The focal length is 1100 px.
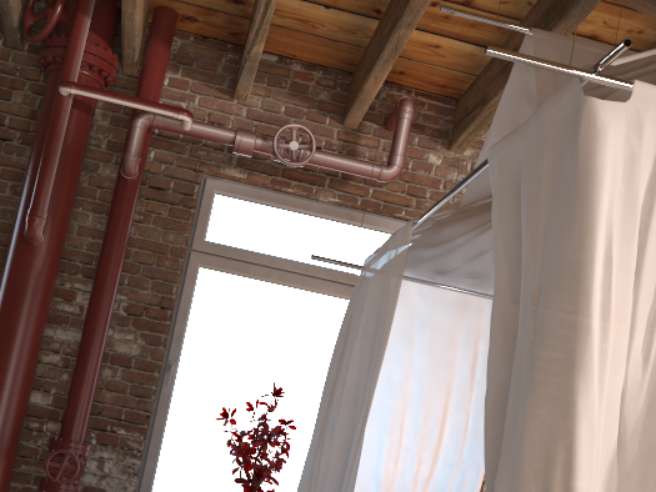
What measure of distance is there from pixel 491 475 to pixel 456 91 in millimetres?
3763

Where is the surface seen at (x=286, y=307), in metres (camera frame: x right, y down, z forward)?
(-0.22, 0.32, 5.76)

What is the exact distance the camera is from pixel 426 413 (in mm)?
4380

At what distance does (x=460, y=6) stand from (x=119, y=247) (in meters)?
1.94

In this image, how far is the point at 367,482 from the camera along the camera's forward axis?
14.1ft

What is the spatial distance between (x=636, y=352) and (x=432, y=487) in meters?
2.18

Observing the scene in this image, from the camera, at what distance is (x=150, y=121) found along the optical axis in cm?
533

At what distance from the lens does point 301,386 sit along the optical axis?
5.69 metres

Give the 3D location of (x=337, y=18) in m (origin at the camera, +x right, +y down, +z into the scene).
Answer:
(0.04, -1.08, 5.40)

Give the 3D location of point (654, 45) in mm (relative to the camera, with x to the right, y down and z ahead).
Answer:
(1449, -885, 5083)

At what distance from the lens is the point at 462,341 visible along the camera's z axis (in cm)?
445

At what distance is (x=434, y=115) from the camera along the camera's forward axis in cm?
600

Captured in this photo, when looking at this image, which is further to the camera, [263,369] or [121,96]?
[263,369]

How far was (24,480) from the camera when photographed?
17.3ft

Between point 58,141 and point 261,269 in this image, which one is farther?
point 261,269

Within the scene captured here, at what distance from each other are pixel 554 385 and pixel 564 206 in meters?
0.37

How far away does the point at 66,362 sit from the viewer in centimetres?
542

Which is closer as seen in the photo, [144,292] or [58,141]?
[58,141]

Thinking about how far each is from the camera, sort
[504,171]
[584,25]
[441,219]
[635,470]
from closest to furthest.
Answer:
[635,470] < [504,171] < [441,219] < [584,25]

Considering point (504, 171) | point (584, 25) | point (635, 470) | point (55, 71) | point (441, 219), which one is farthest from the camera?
point (55, 71)

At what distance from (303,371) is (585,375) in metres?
3.66

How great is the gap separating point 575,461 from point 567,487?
0.05 metres

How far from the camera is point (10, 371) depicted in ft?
16.6
